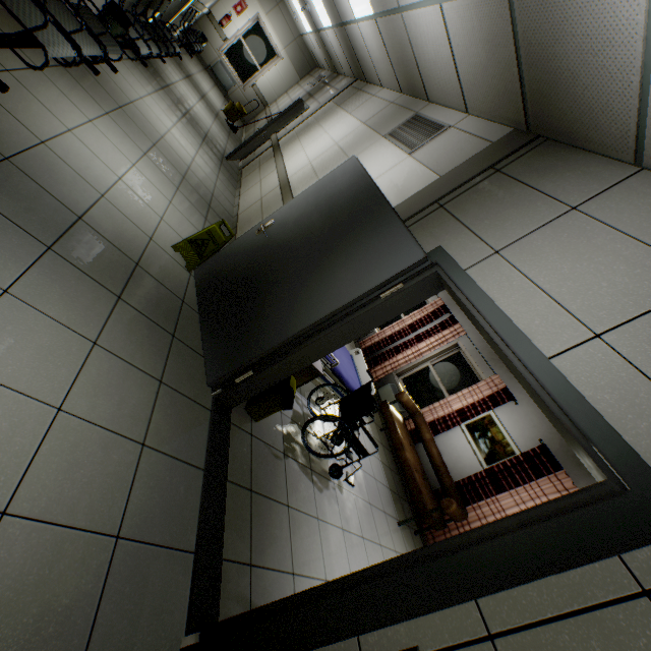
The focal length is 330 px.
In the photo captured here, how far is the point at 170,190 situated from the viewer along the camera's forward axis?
408 centimetres

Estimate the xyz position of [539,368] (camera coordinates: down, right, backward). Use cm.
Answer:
(20, 99, -150)

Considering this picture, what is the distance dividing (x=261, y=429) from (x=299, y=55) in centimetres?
1328

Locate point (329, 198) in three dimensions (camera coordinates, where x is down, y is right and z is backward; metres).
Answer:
(-1.16, 0.03, -2.97)

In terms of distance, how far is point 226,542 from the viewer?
2.15m

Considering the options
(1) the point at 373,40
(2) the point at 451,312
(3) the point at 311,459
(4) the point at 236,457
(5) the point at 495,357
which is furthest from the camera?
(2) the point at 451,312

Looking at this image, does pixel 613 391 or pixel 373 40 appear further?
pixel 373 40

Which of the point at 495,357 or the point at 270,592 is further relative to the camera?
the point at 495,357

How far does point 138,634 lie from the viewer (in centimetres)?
149

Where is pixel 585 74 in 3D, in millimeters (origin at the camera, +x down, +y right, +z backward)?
(-1452, 1505, -1885)

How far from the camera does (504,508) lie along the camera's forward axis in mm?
5234

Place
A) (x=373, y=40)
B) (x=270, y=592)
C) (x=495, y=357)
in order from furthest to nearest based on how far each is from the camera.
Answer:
1. (x=495, y=357)
2. (x=373, y=40)
3. (x=270, y=592)

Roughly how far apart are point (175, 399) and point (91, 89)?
376 cm

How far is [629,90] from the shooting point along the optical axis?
170 centimetres

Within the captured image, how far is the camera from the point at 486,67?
2.69m

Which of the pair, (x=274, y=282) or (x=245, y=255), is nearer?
(x=274, y=282)

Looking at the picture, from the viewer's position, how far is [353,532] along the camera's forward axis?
3703mm

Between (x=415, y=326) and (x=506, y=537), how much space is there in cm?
742

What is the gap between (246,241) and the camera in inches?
129

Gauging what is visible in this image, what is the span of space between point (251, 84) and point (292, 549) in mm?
13988

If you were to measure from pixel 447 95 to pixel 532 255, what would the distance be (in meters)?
2.70

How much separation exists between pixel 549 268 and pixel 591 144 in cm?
102

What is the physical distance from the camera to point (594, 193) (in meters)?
1.96
